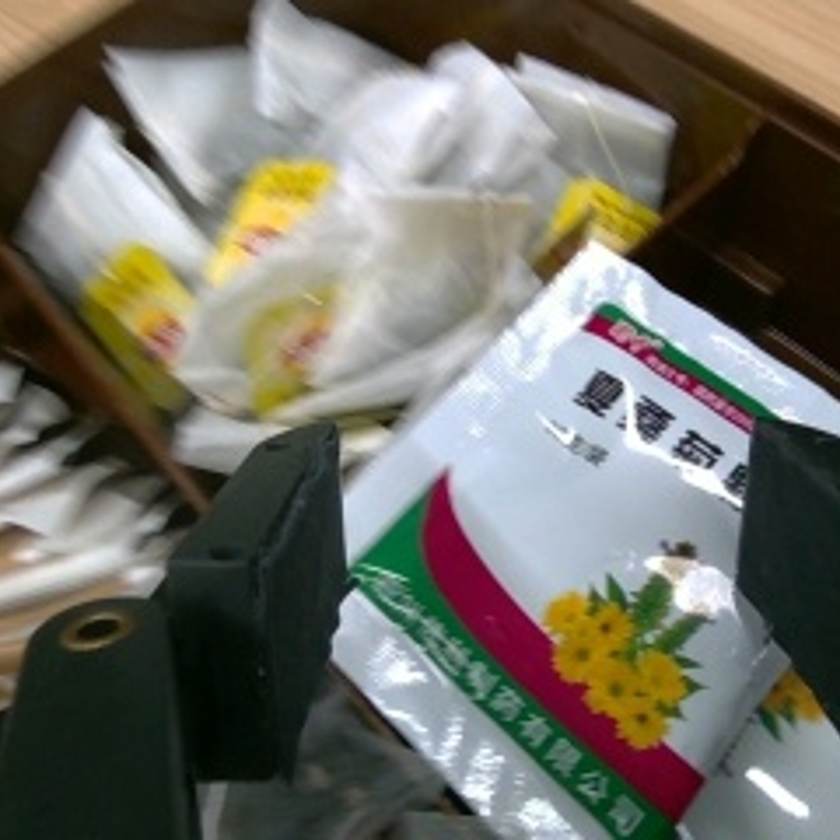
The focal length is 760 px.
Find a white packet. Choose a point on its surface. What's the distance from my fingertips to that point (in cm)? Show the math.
Where the fingertips would meet: at (537, 478), depth ≈ 11.2 cm
White packet: at (565, 467), depth ≈ 11.9 cm
Ahead = object depth − fingertip depth = 11.9 − 11.2 = 0.7 cm
Right of the fingertips ≈ 0.5 cm
Down from the fingertips ≈ -0.1 cm
Distance = √(ahead² + right² + down²) = √(0.7² + 0.5² + (-0.1)²) = 0.9 cm
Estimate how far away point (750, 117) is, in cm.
14.6
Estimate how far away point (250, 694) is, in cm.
6.5
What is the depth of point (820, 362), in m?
0.17
